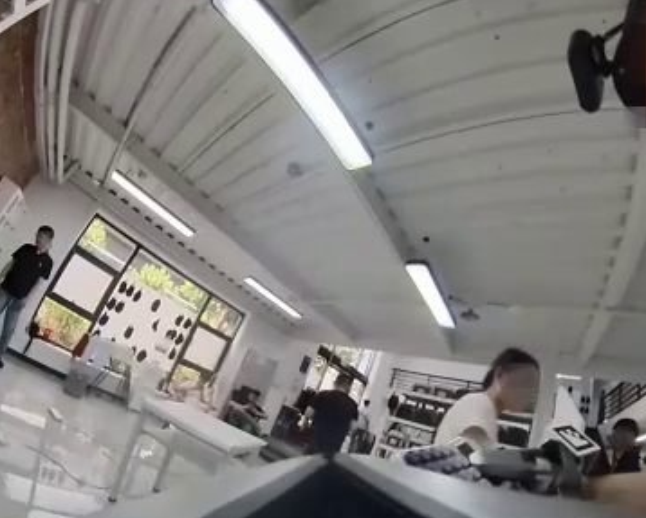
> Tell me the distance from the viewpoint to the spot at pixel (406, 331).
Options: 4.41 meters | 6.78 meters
4.41 meters
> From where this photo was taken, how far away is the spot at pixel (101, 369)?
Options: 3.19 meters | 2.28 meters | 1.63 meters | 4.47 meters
3.19 meters
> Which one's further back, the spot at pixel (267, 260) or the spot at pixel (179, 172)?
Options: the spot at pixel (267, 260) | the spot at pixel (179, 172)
the spot at pixel (267, 260)
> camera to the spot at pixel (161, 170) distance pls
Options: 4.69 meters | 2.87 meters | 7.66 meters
2.87 meters
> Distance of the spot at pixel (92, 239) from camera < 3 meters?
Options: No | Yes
No
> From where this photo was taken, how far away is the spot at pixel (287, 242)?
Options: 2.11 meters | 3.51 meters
3.51 meters
